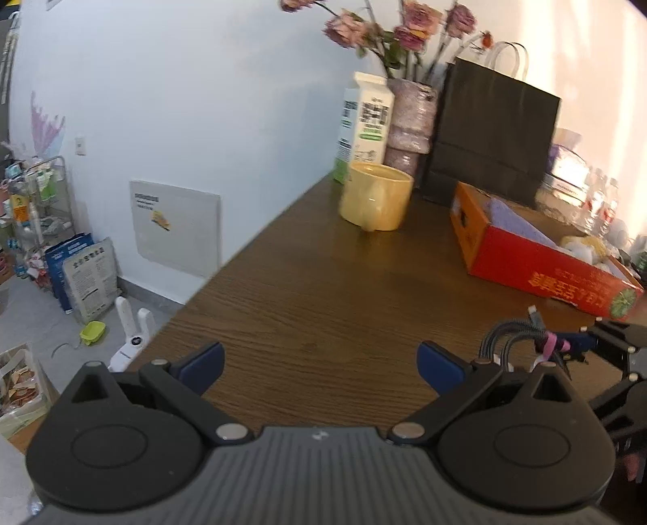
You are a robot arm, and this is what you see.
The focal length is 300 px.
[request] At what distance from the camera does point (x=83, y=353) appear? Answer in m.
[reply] Roughly 0.919 metres from the viewpoint.
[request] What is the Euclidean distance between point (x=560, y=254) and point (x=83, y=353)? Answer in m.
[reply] I get 1.462 metres.
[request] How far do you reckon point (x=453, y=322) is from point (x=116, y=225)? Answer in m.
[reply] It comes to 1.323 metres.
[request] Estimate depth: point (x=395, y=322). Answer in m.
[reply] The camera is 0.256 metres from point (x=395, y=322).
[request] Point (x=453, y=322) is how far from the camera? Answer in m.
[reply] Approximately 0.266 metres.
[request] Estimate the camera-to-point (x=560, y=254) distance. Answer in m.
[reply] Depth: 0.289 metres.
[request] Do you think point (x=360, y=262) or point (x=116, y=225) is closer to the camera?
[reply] That's point (x=360, y=262).
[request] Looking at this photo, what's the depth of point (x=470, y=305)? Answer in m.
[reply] Around 0.294 metres.
